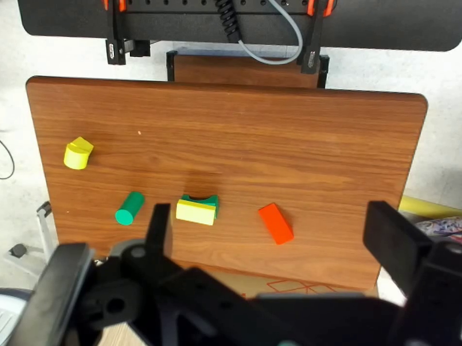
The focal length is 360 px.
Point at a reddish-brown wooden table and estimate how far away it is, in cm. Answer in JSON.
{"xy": [287, 141], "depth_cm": 52.5}
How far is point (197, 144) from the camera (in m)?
0.56
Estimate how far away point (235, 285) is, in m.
0.64
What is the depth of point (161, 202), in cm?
62.1
